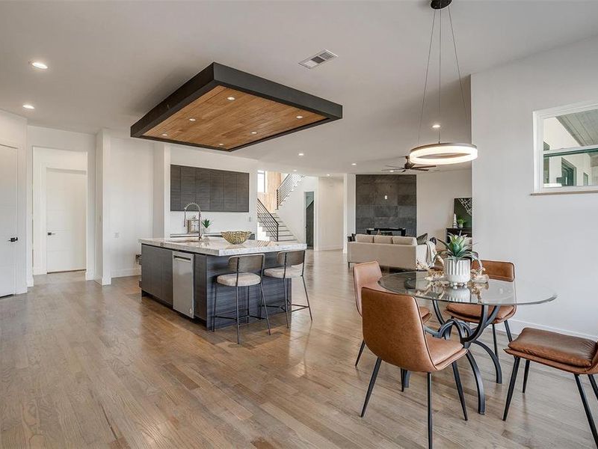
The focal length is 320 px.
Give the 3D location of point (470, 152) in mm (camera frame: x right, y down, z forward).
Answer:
(1658, -695, 3070)

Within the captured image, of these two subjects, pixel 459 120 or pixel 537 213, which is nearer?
pixel 537 213

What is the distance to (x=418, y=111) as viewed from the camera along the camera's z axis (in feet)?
16.6

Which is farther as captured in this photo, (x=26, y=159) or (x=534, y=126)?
(x=26, y=159)

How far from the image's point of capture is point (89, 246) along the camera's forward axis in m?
6.78

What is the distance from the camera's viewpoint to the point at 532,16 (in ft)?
8.52

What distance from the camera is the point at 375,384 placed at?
2.46m

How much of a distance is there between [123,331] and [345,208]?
9.04 metres

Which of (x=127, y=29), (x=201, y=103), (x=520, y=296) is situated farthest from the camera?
(x=201, y=103)

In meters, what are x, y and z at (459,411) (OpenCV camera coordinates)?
(1.04, 1.21, 2.06)

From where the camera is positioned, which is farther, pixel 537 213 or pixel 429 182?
pixel 429 182

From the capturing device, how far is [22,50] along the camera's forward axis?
3.31 metres

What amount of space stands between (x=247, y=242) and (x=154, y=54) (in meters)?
2.53

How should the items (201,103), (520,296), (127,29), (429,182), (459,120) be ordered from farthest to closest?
1. (429,182)
2. (459,120)
3. (201,103)
4. (127,29)
5. (520,296)

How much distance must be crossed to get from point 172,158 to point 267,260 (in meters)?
4.74

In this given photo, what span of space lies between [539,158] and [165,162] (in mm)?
6553

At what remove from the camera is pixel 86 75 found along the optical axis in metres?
3.83

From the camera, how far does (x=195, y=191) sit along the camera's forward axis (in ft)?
25.6

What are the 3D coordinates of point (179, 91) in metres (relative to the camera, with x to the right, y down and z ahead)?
(-1.39, -1.54, 3.84)

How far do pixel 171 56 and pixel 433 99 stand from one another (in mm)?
3400

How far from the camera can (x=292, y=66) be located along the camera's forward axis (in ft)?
11.5

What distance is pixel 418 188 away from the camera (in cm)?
1164

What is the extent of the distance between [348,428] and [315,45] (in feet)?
10.3
